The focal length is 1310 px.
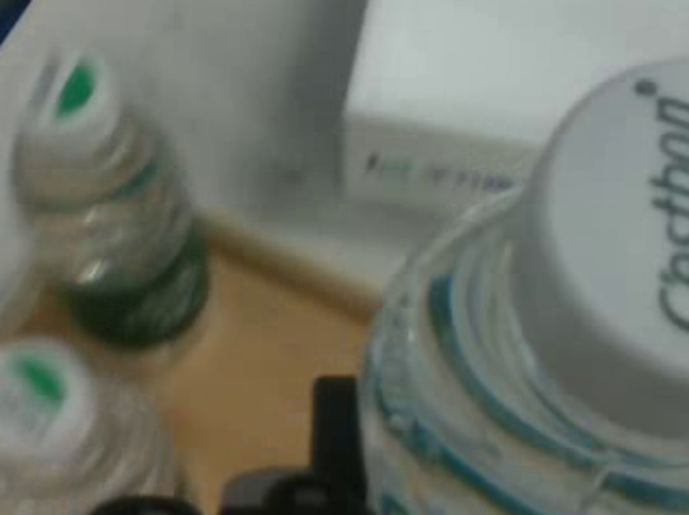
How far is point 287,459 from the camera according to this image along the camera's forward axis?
1.735ft

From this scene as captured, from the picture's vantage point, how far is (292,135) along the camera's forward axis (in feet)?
1.921

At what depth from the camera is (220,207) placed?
571mm

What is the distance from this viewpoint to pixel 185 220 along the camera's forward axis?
18.13 inches

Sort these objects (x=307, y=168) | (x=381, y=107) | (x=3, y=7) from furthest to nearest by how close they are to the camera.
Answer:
(x=3, y=7) → (x=307, y=168) → (x=381, y=107)

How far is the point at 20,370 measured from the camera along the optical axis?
13.69 inches

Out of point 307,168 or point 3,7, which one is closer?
point 307,168

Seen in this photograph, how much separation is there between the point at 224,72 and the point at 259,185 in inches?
2.36

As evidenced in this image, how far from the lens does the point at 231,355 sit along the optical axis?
54.5 cm

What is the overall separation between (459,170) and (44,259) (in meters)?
0.173

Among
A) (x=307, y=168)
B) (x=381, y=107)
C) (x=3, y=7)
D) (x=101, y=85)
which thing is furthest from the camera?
(x=3, y=7)

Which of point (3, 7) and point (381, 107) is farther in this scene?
point (3, 7)

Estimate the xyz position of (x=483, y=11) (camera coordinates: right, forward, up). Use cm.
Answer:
(6.4, 60.7, 11.4)

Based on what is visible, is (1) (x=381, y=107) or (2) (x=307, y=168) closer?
(1) (x=381, y=107)

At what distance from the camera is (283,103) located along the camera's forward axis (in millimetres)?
592

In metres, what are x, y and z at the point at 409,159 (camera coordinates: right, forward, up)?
(0.026, 0.531, 0.040)

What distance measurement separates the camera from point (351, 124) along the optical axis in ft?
1.685

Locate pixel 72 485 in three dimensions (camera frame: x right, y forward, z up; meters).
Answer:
(-0.075, 0.367, -0.063)

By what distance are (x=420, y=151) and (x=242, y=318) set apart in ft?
0.342

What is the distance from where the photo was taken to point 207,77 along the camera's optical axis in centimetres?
59.7

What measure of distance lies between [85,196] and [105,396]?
0.069 meters

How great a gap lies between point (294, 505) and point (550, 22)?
1.648 feet

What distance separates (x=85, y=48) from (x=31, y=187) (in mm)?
209
